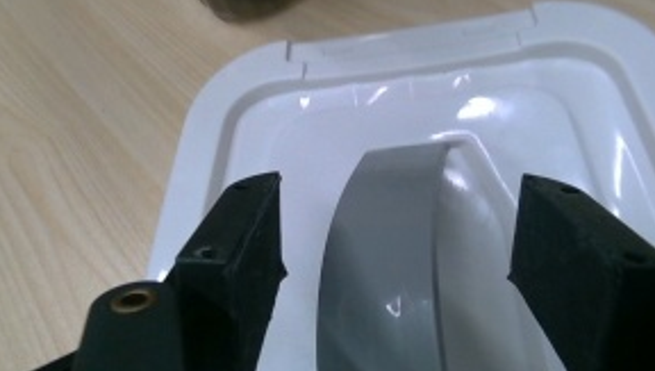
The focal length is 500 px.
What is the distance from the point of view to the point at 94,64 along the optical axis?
23.1 centimetres

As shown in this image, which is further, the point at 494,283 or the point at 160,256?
the point at 160,256

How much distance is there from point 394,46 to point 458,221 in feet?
0.266

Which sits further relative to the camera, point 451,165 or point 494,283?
point 451,165

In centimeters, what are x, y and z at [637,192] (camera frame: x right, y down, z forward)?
(9.4, 0.2, 14.4)

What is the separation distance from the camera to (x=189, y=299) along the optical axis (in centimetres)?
7.2

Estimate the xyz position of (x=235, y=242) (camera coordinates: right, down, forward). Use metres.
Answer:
(-0.014, 0.009, 0.076)

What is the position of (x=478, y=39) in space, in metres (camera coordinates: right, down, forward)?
(0.059, -0.056, 0.187)

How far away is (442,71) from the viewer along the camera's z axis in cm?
18.4

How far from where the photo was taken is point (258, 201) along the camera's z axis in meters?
0.089

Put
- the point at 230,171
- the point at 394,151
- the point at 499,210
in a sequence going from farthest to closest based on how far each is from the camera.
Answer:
the point at 230,171
the point at 499,210
the point at 394,151

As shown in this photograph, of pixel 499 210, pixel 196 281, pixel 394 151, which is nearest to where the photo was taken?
pixel 196 281

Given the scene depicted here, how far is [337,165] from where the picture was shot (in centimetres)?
17.3

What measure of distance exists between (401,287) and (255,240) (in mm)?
33

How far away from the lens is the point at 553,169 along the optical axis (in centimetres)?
15.4

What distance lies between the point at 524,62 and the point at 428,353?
0.419 ft

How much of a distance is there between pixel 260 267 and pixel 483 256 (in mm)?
79

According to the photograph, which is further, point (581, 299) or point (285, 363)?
point (285, 363)

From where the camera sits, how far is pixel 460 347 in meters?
0.132

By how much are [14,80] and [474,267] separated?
0.225 metres

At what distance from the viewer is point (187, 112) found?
202mm

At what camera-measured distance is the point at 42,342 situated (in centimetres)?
16.4
